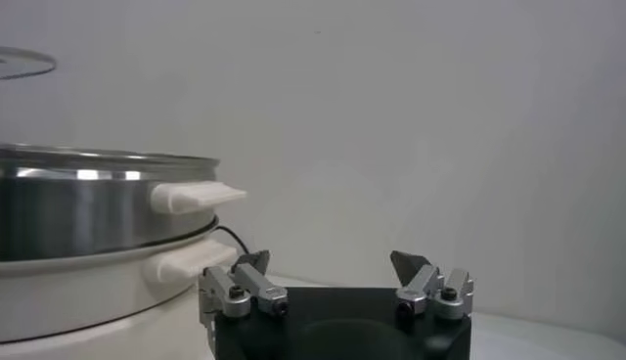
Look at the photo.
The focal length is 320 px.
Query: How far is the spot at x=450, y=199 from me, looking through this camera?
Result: 523 millimetres.
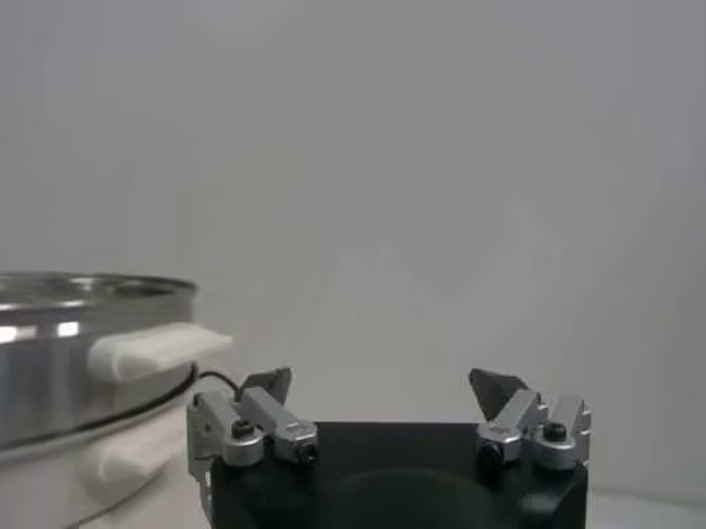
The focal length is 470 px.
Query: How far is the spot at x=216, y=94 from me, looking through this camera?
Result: 646 millimetres.
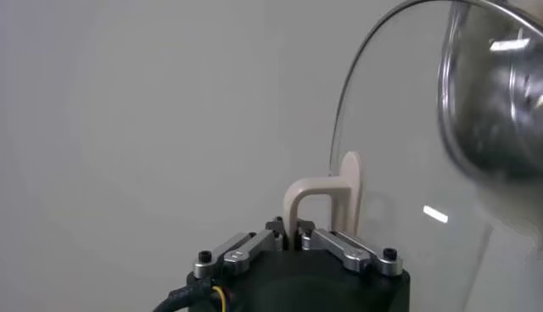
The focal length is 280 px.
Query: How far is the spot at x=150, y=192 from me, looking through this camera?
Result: 653 millimetres.
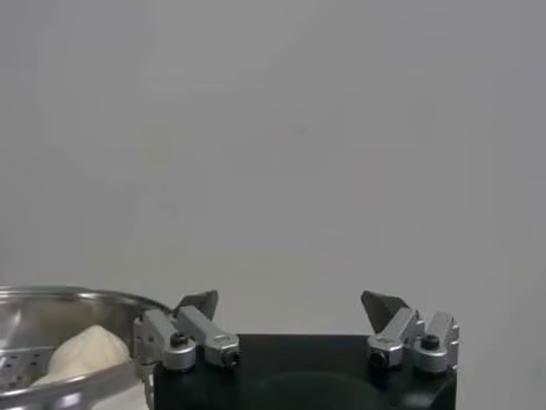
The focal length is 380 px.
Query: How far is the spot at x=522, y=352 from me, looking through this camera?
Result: 448 millimetres.
